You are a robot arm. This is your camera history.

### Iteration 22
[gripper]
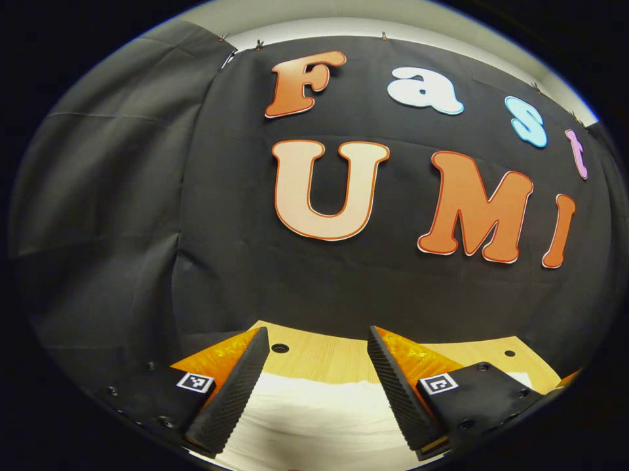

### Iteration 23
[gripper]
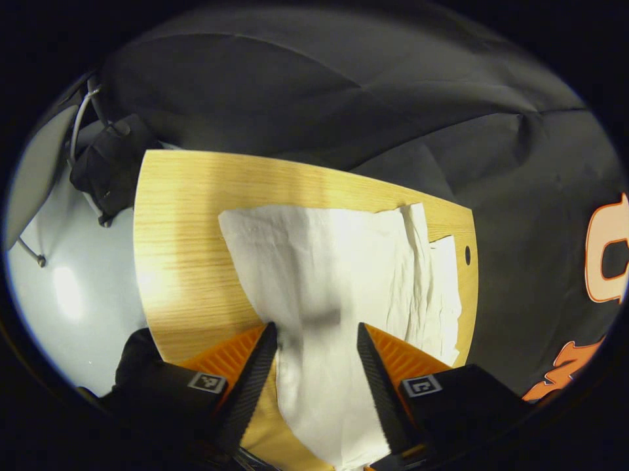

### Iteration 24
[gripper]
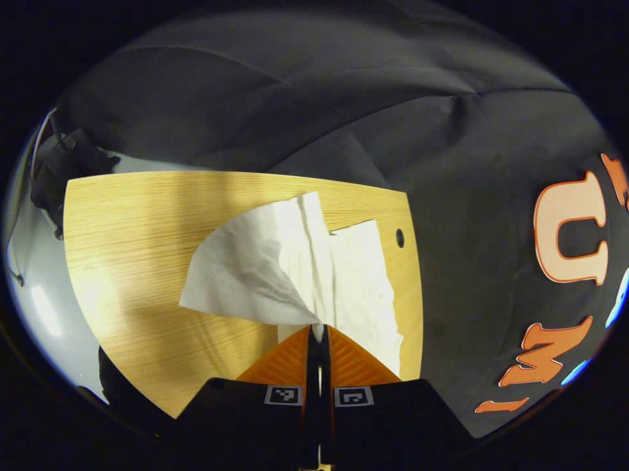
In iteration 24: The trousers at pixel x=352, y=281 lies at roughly 36cm from the camera.
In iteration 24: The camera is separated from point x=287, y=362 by 9cm.
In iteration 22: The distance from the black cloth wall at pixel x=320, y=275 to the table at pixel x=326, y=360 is 30cm.
